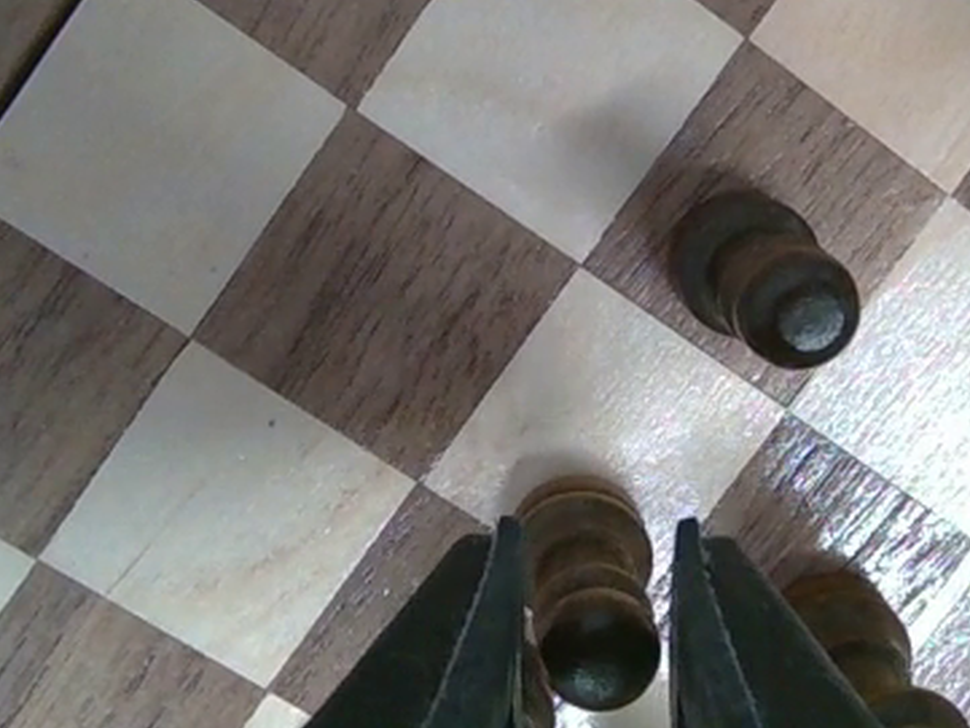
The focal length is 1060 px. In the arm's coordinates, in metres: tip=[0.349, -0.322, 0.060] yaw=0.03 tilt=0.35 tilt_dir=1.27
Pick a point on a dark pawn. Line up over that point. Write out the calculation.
Dark pawn: at (597, 616)
Where the gripper would land: (591, 542)
Gap right in the image ≈ 0.000 m
Gap up in the image ≈ -0.004 m
Image right, in the arm's axes = (cos(yaw), sin(yaw)) = (cos(0.03), sin(0.03)) = (1.000, 0.030)
Image up, in the arm's axes = (-sin(yaw), cos(yaw)) = (-0.030, 1.000)
Move = gap right * image right + gap up * image up = 0.000 * (1.000, 0.030) + (-0.004) * (-0.030, 1.000) = (0.000, -0.004) m
Goal = tip + move = (0.349, -0.322) + (0.000, -0.004) = (0.349, -0.326) m
Length of the move = sqrt(0.000^2 + (-0.004)^2) = 0.004 m
Lined up already (within 0.02 m)? 0.004 < 0.02, so yes
